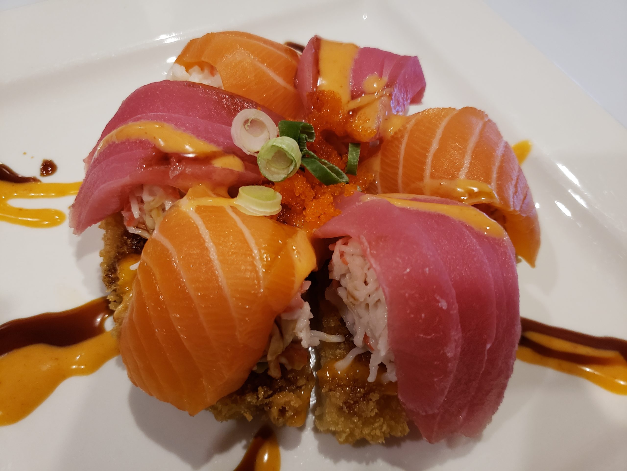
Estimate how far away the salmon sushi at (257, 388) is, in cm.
16.1
